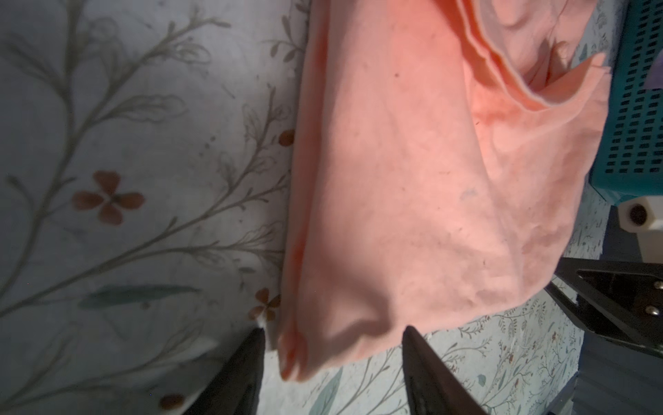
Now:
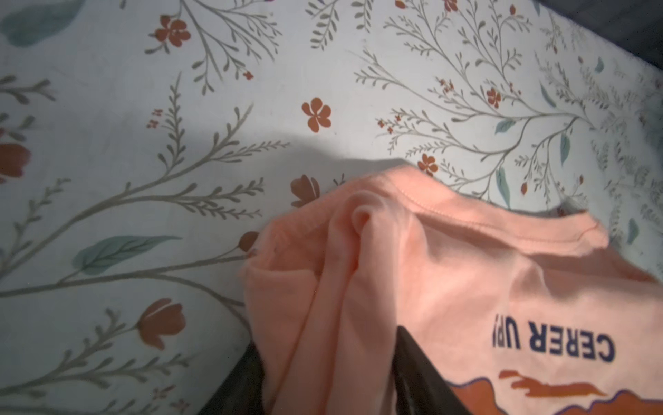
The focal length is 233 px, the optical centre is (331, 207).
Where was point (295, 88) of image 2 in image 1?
out of view
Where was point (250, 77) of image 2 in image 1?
out of view
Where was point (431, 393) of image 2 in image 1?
on the gripper
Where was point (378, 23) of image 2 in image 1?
out of view
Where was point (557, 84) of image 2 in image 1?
out of view
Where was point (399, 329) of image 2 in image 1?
moved
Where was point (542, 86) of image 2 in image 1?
out of view
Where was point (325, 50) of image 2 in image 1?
out of view
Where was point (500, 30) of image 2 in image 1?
out of view
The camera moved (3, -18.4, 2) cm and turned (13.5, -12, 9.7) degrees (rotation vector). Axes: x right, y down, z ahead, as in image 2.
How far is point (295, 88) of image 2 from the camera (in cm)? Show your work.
Same point in image 1: out of view, so can't triangulate
Depth: about 12.0 cm
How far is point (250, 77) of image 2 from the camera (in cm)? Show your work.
Same point in image 1: out of view, so can't triangulate
Depth: about 11.2 cm
